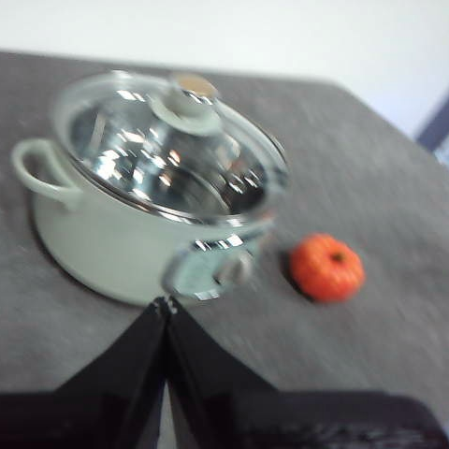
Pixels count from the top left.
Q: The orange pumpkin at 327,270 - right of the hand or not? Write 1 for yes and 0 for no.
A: 1
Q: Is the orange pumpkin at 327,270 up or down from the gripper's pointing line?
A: down
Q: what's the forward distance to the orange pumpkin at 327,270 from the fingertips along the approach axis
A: 31.5 cm
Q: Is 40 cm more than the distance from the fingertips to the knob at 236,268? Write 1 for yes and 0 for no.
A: 1
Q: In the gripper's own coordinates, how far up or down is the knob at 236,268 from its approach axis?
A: down: 9.6 cm
